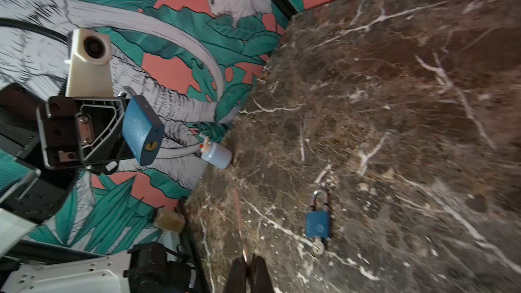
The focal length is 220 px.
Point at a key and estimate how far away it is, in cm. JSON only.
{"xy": [318, 246], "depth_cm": 31.3}
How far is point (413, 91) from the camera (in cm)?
30.8
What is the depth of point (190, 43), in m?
0.662
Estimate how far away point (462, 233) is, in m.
0.211
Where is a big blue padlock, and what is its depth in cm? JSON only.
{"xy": [142, 128], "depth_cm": 17.3}
